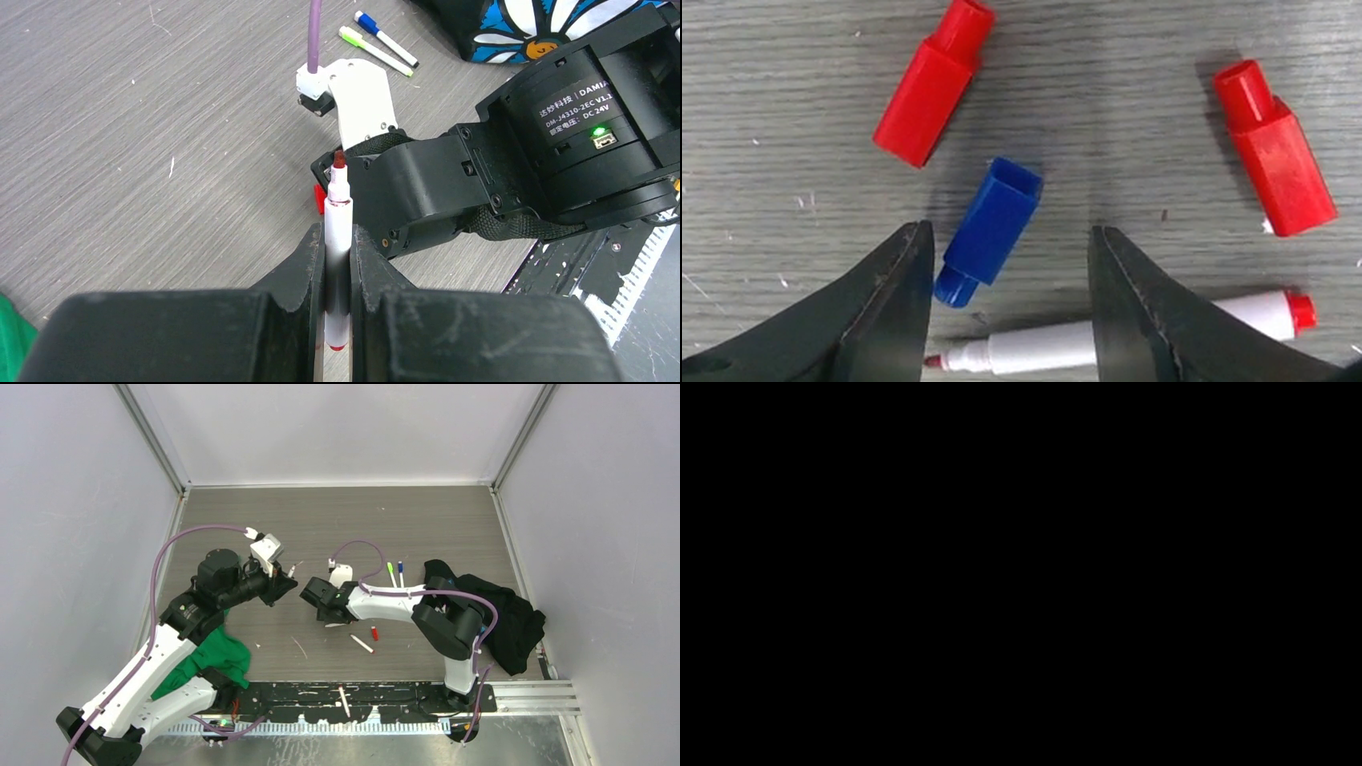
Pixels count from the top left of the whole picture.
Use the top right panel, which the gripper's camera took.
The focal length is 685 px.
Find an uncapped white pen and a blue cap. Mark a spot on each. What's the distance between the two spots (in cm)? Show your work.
Uncapped white pen: pixel (1055, 353), depth ≈ 15.4 cm
Blue cap: pixel (988, 229), depth ≈ 14.2 cm
Gap across the image ≈ 3.2 cm
Depth gap = 15.4 − 14.2 = 1.2 cm
Straight-line distance = √(gap across the image² + depth gap²) = √(3.2² + 1.2²) = 3.4 cm
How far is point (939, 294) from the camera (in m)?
0.147
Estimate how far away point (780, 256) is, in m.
0.162
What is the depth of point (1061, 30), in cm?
13.7
